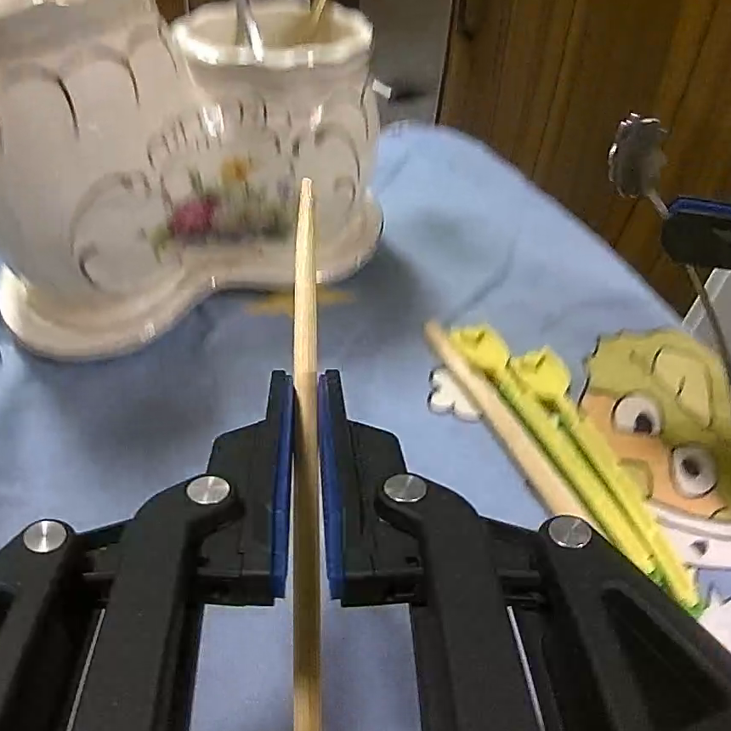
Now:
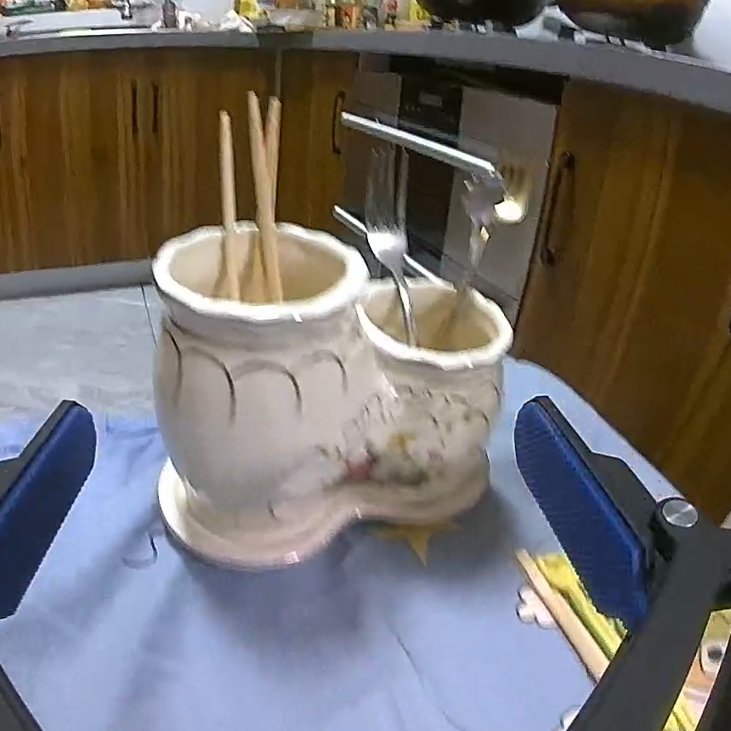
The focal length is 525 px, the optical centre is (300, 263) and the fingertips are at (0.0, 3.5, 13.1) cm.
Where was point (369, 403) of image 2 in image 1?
[184, 121]
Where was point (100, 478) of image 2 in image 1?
out of view
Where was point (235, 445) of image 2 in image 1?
[11, 180]
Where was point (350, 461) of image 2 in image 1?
[171, 198]
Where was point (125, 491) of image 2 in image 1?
out of view
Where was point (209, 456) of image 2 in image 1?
out of view
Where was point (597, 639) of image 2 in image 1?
[532, 432]
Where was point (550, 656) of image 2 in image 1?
[468, 449]
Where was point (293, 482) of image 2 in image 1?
[99, 228]
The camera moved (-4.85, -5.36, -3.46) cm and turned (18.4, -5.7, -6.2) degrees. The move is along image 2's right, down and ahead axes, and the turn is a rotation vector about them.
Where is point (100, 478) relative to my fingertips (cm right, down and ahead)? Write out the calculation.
Match in image 1: out of view, so can't triangulate
Depth by eye ≈ 26.5 cm
Right of the camera ≈ -11.4 cm
Down from the camera ≈ 12.2 cm
Offset = (right, down, depth) - fingertips = (-11.4, 12.2, 26.5) - (0.0, 3.5, 13.1) = (-11.4, 8.7, 13.4) cm
Would the fingertips close on that exact spot? no
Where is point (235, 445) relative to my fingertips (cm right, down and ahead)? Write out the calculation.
Match in image 1: (11, 180)
Lens distortion: too large to triangulate
Depth by eye ≈ 18.7 cm
Right of the camera ≈ -2.5 cm
Down from the camera ≈ 6.8 cm
Offset = (right, down, depth) - fingertips = (-2.5, 6.8, 18.7) - (0.0, 3.5, 13.1) = (-2.5, 3.3, 5.6) cm
Would the fingertips close on that exact spot? no
